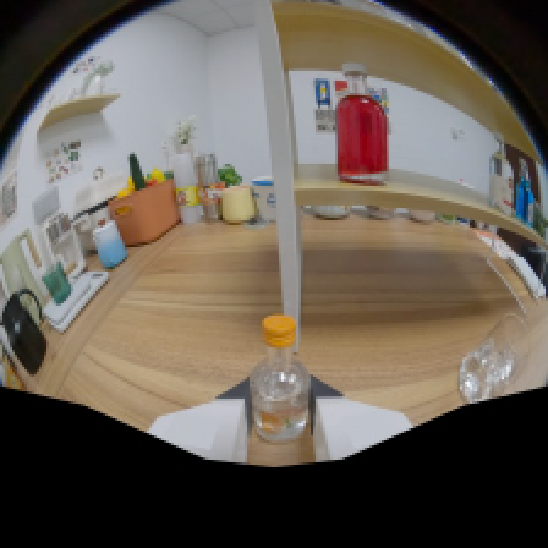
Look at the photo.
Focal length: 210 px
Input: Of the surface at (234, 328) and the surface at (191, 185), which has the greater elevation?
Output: the surface at (191, 185)
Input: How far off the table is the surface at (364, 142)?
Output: 19.0 cm
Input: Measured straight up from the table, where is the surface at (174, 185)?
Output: 13.1 cm
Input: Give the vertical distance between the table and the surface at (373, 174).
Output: 16.8 cm
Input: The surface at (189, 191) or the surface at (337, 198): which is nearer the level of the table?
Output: the surface at (189, 191)
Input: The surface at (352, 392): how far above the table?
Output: 0.0 cm
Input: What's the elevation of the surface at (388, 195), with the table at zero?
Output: 15.7 cm
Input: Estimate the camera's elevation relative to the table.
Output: 18.4 cm
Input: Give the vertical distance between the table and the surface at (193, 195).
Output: 8.7 cm
